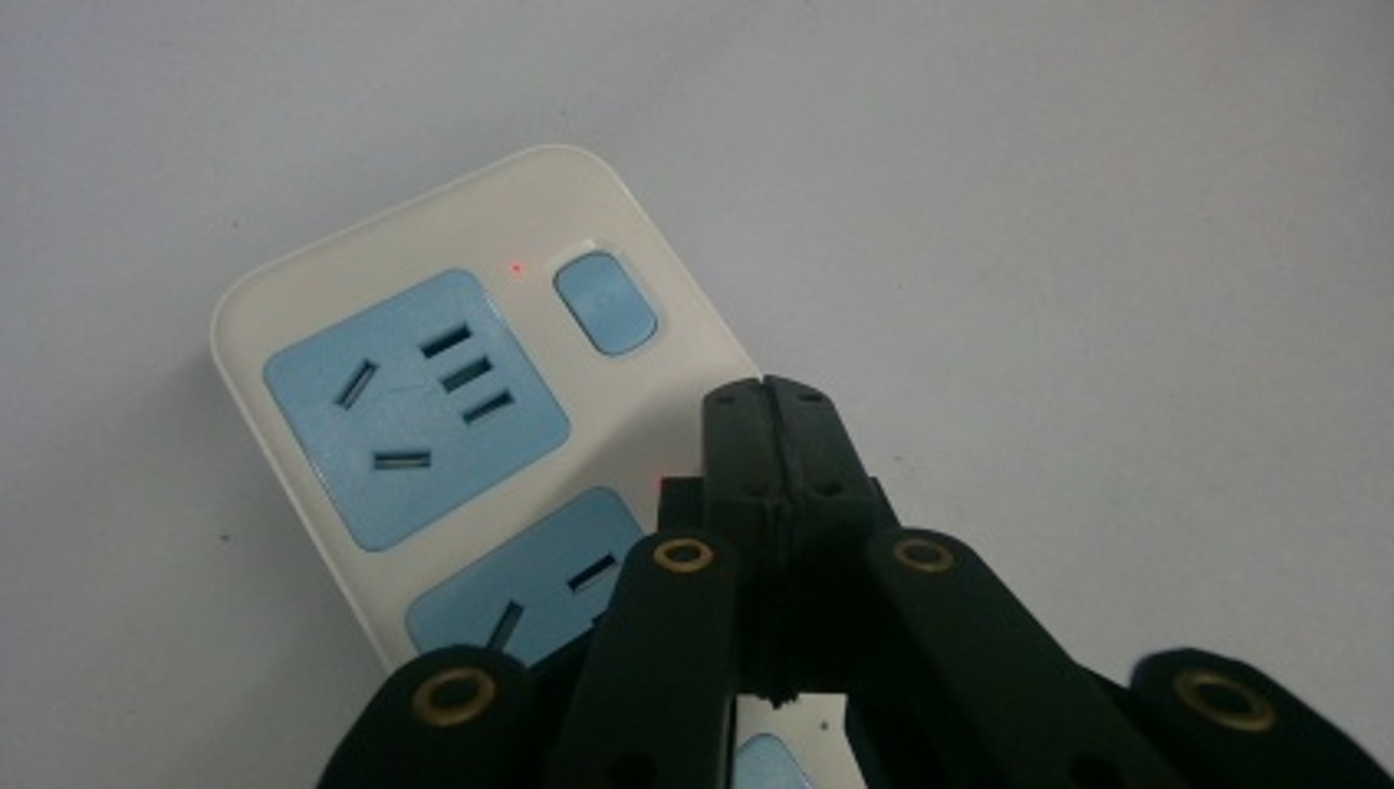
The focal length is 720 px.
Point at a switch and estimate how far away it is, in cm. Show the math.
Pixel: (603, 297)
Opposite edges: (578, 261), (636, 344)
Size in pixels = sqrt((636 - 578)^2 + (344 - 261)^2) = 101 px
Actual size: about 1.8 cm
Distance from the camera = focal length * actual size / size in pixels = 720 * 1.8 / 101 = 12.8 cm
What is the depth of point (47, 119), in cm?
14.0
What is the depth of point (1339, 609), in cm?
15.7
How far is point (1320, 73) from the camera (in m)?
0.212
